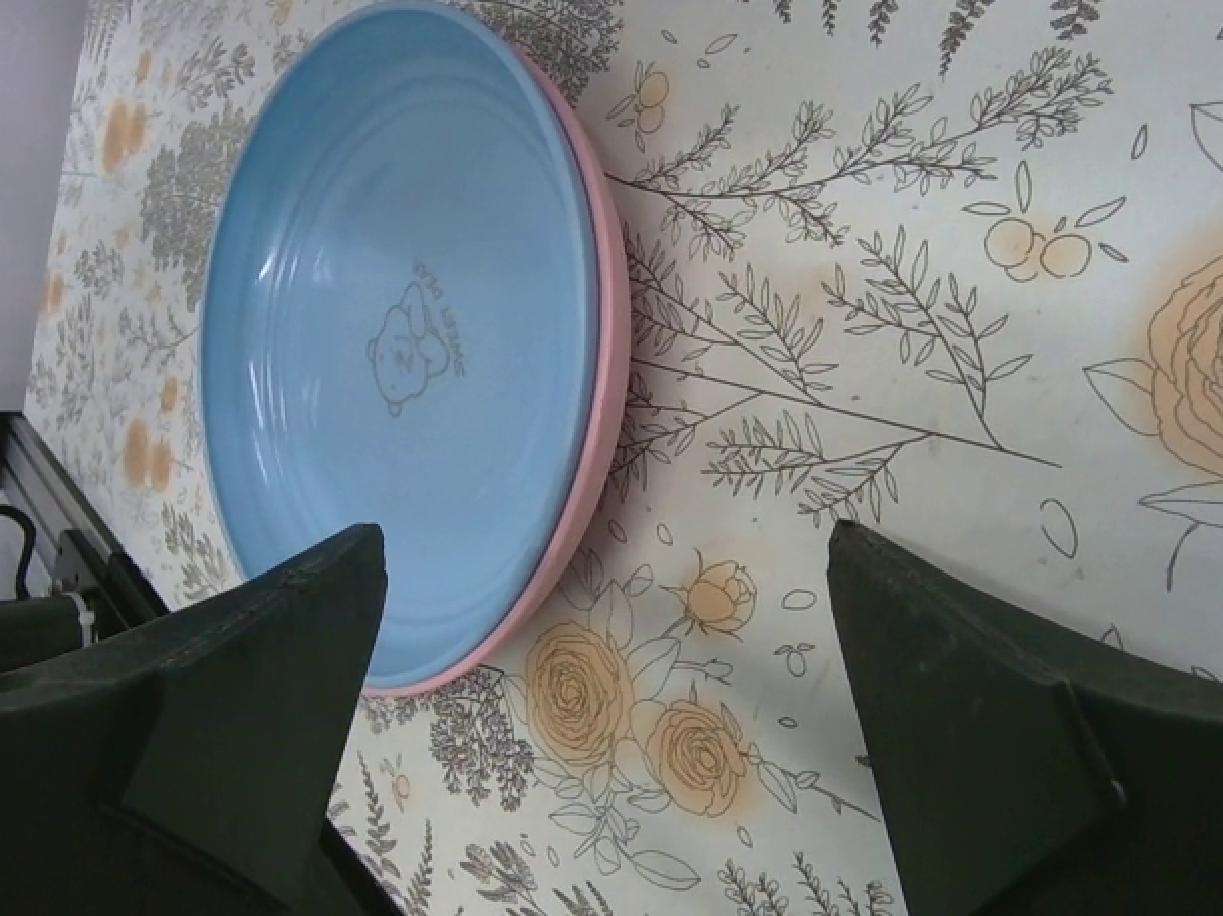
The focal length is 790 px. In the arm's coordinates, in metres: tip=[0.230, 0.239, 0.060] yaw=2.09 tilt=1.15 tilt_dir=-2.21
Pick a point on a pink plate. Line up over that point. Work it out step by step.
Pink plate: at (609, 354)
Going straight down, the gripper lands at: (741, 543)
Gap right in the image ≈ -0.014 m
Gap up in the image ≈ 0.042 m
Image right, in the arm's axes = (cos(yaw), sin(yaw)) = (cos(2.09), sin(2.09)) = (-0.496, 0.868)
Image up, in the arm's axes = (-sin(yaw), cos(yaw)) = (-0.868, -0.496)
Move = gap right × image right + gap up × image up = -0.014 × (-0.496, 0.868) + 0.042 × (-0.868, -0.496) = (-0.030, -0.033) m
Goal = tip + move = (0.230, 0.239) + (-0.030, -0.033) = (0.200, 0.206) m
Distance to move = √((-0.030)² + (-0.033)²) = 0.045 m
Lined up already (within 0.02 m)? 0.045 ≥ 0.02, so no
